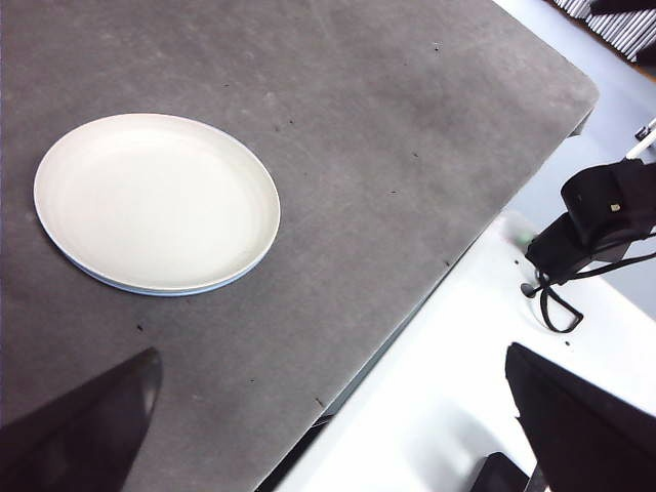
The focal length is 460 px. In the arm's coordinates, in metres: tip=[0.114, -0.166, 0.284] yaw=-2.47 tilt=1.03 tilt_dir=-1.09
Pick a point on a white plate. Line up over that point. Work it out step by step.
White plate: at (154, 201)
Going straight down, the gripper lands: below the picture
Error right in the picture ≈ -0.103 m
Error up in the picture ≈ 0.248 m
Picture right, in the arm's axes = (cos(yaw), sin(yaw)) = (cos(-2.47), sin(-2.47)) = (-0.783, -0.622)
Picture up, in the arm's axes = (-sin(yaw), cos(yaw)) = (0.622, -0.783)
Move = error right × picture right + error up × picture up = -0.103 × (-0.783, -0.622) + 0.248 × (0.622, -0.783) = (0.235, -0.130) m
Target = tip + move = (0.114, -0.166) + (0.235, -0.130) = (0.349, -0.296) m
Length of the move = √(0.235² + (-0.130)²) = 0.269 m
Lined up before moving (within 0.02 m)? 0.269 ≥ 0.02, so no
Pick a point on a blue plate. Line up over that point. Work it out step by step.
Blue plate: at (163, 290)
Going straight down, the gripper lands: below the picture
Error right in the picture ≈ -0.075 m
Error up in the picture ≈ 0.152 m
Picture right, in the arm's axes = (cos(yaw), sin(yaw)) = (cos(-2.47), sin(-2.47)) = (-0.783, -0.622)
Picture up, in the arm's axes = (-sin(yaw), cos(yaw)) = (0.622, -0.783)
Move = error right × picture right + error up × picture up = -0.075 × (-0.783, -0.622) + 0.152 × (0.622, -0.783) = (0.153, -0.072) m
Target = tip + move = (0.114, -0.166) + (0.153, -0.072) = (0.267, -0.238) m
Length of the move = √(0.153² + (-0.072)²) = 0.169 m
Lined up before moving (within 0.02 m)? 0.169 ≥ 0.02, so no
